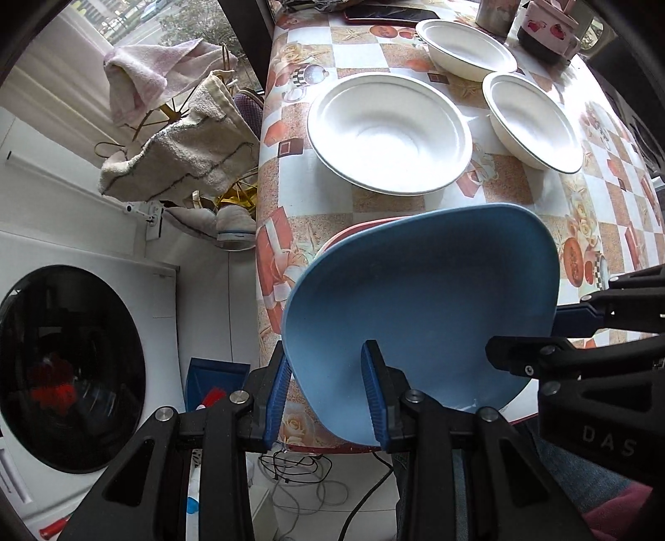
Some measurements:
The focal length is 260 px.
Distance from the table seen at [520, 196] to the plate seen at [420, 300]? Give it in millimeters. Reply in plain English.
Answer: The 3D distance between the plate seen at [420, 300] and the table seen at [520, 196] comes to 176 millimeters.
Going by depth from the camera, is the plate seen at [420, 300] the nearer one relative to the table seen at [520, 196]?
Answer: Yes
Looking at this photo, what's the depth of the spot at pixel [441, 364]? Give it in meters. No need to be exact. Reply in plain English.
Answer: From the viewpoint of this photo, the spot at pixel [441, 364] is 0.13 meters away.
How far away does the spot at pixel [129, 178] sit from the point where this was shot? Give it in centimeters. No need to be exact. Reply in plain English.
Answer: Along the camera's viewing axis, the spot at pixel [129, 178] is 28 centimeters out.
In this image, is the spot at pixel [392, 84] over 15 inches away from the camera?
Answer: No
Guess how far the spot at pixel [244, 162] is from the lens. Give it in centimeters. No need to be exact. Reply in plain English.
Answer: The depth of the spot at pixel [244, 162] is 41 centimeters.
